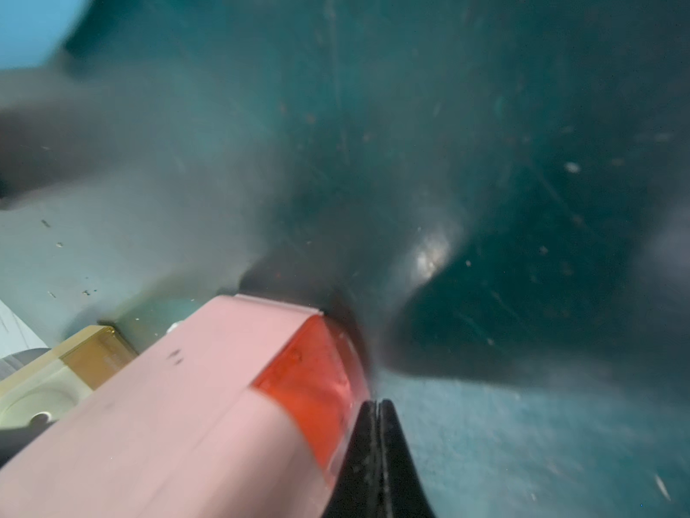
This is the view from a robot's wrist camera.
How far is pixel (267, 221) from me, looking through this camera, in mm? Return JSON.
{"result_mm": 97}
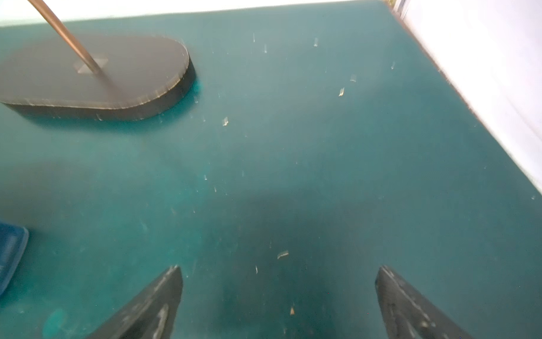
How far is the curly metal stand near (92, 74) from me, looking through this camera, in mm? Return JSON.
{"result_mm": 232}
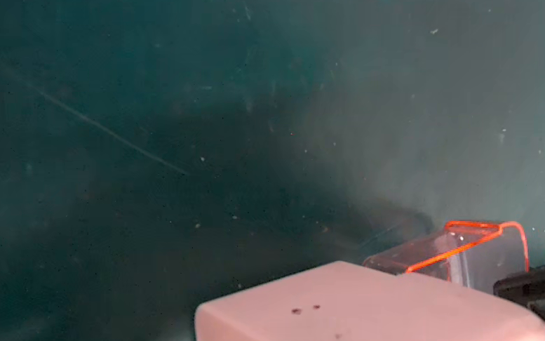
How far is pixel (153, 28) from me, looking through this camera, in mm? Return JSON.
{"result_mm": 128}
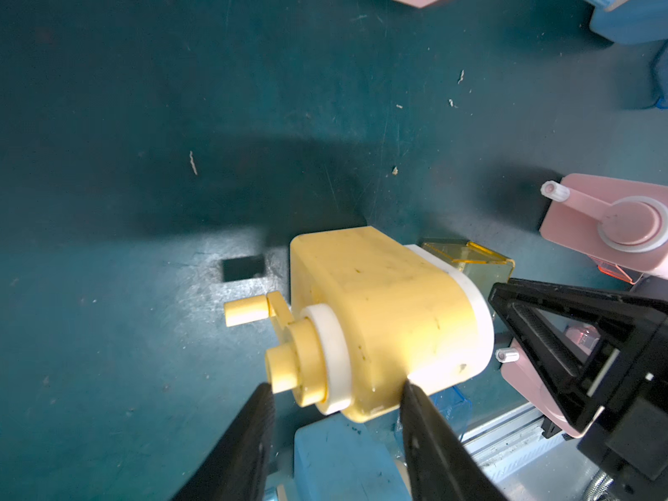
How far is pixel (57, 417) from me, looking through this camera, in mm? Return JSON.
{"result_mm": 134}
